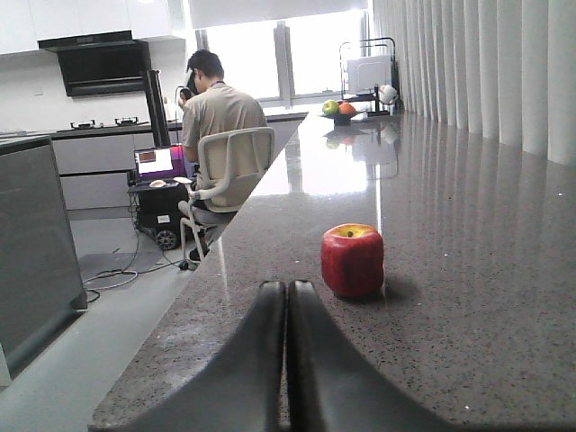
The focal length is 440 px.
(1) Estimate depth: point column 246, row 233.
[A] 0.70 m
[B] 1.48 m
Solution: [A] 0.70 m
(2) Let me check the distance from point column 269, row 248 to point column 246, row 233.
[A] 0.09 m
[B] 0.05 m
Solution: [A] 0.09 m
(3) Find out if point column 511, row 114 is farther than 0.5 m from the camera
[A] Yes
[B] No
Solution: [A] Yes
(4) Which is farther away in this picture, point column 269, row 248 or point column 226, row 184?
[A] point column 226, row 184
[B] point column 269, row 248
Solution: [A] point column 226, row 184
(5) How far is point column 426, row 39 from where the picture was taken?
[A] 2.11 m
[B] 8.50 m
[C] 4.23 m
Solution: [A] 2.11 m
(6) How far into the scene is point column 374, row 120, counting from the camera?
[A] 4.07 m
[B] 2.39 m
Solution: [B] 2.39 m
